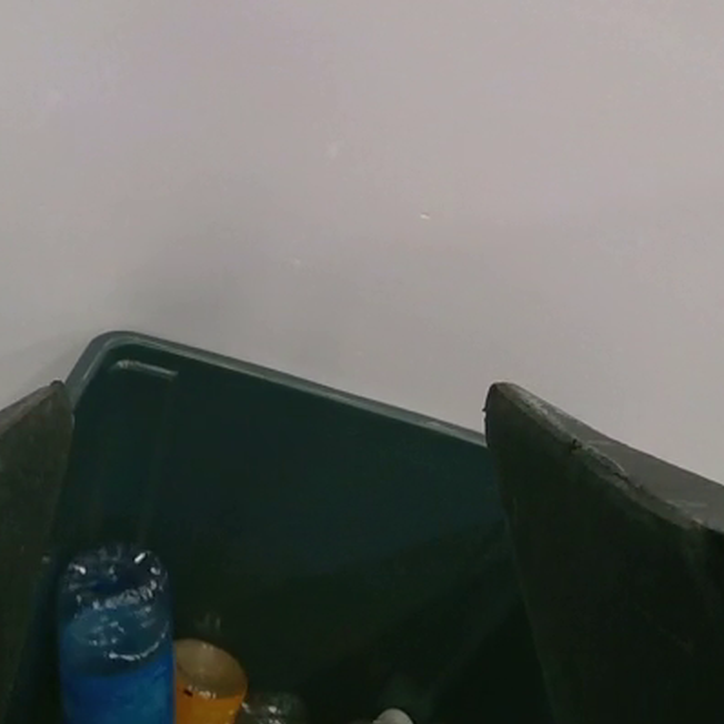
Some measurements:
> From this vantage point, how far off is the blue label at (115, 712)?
Its depth is about 0.376 m.
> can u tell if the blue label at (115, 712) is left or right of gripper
From what I can see, left.
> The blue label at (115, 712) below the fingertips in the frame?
Yes.
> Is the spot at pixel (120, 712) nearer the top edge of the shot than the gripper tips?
No.
